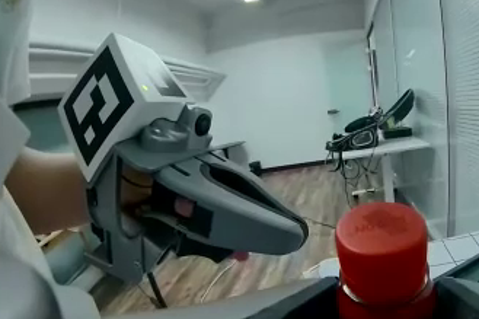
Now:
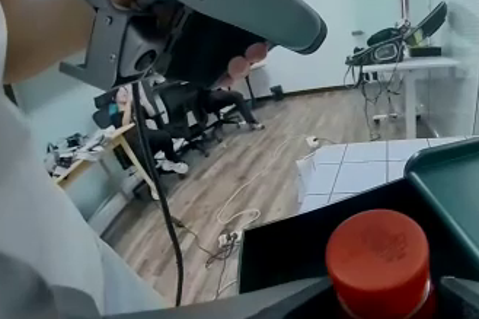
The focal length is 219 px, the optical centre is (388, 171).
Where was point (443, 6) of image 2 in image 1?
[410, 94]
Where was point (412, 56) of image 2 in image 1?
[386, 138]
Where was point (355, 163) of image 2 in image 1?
hidden
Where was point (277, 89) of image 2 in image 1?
[256, 165]
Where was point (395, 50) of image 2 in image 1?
[370, 136]
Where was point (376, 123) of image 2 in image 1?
[355, 198]
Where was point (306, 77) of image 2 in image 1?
[283, 152]
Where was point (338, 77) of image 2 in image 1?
[316, 155]
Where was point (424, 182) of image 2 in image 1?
hidden
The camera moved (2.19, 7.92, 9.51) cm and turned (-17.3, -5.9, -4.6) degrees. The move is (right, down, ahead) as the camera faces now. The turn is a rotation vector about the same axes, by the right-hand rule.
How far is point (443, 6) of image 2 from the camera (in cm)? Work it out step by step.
In image 1: (410, 94)
Lens distortion: too large to triangulate
Depth ≈ 126.9 cm
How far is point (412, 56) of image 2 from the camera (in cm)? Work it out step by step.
In image 1: (386, 138)
Lens distortion: too large to triangulate
Depth ≈ 162.1 cm
